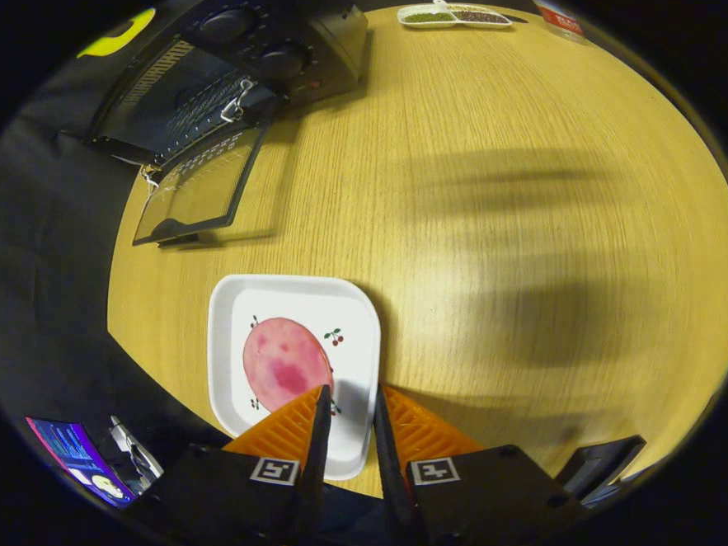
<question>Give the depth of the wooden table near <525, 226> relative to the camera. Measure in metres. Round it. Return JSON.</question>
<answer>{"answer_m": 0.13}</answer>
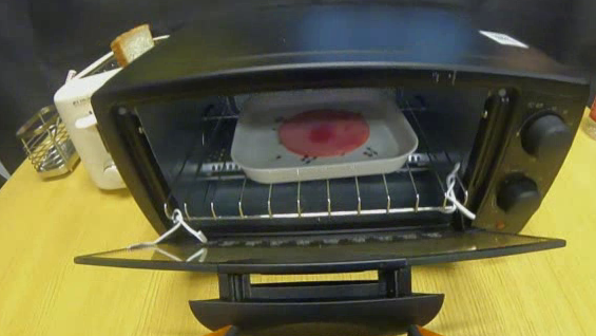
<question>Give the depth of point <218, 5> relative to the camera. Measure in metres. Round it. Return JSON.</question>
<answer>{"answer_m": 0.58}</answer>
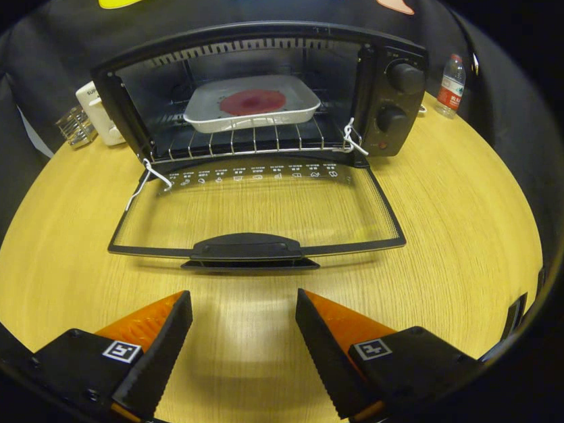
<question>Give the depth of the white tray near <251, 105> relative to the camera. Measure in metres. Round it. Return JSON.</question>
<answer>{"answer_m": 0.21}</answer>
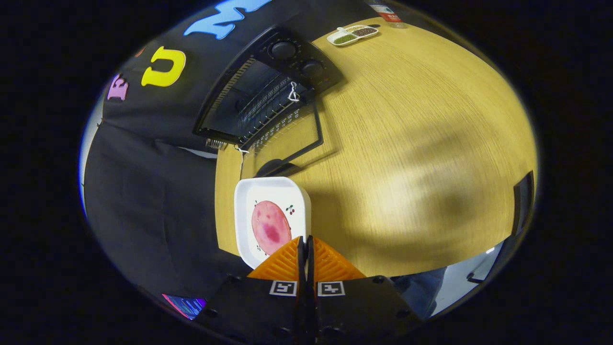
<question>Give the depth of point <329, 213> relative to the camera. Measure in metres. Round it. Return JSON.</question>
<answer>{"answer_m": 0.24}</answer>
